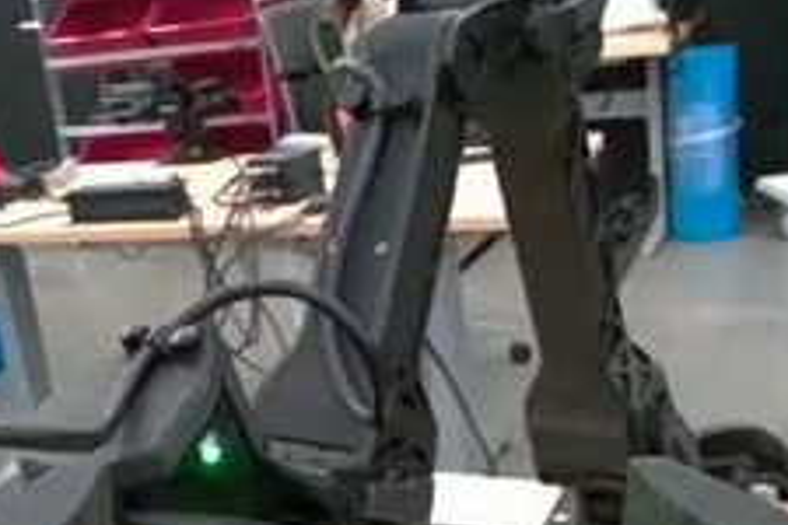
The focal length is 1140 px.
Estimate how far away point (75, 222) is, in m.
2.427
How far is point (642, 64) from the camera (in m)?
4.188
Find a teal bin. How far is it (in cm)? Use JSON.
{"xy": [702, 71], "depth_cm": 406.7}
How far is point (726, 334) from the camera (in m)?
3.323
